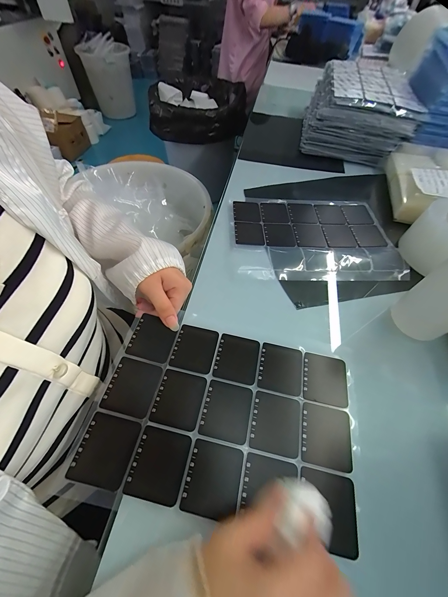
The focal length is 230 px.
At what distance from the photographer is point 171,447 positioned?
23.1 cm

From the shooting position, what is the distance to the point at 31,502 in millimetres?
202

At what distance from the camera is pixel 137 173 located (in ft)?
2.712

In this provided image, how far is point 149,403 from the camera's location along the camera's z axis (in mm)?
250

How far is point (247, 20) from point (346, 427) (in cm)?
175.5

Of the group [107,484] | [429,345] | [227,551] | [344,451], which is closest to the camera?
[227,551]

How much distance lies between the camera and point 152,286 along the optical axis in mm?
285

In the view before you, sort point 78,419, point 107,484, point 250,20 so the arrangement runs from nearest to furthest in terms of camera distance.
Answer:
1. point 107,484
2. point 78,419
3. point 250,20

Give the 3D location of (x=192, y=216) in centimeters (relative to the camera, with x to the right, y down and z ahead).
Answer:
(-12.0, -31.5, 89.5)

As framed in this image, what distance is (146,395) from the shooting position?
0.836 ft

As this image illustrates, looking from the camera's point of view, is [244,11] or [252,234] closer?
[252,234]

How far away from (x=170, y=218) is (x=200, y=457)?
77.4 centimetres

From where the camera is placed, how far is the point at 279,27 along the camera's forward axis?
4.269 ft

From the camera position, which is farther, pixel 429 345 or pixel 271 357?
pixel 429 345

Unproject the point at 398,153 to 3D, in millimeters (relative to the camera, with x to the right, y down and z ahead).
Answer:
(374, -311, 499)

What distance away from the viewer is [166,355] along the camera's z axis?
0.280 m

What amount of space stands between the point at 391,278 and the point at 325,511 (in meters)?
0.320

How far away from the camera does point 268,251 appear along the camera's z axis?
37.6cm

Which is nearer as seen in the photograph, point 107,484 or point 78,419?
point 107,484

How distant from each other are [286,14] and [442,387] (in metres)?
1.890

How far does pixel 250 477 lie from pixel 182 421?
3.27 inches

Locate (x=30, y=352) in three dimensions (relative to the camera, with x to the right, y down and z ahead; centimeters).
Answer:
(-16.3, 4.5, 19.6)

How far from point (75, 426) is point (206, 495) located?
168 mm
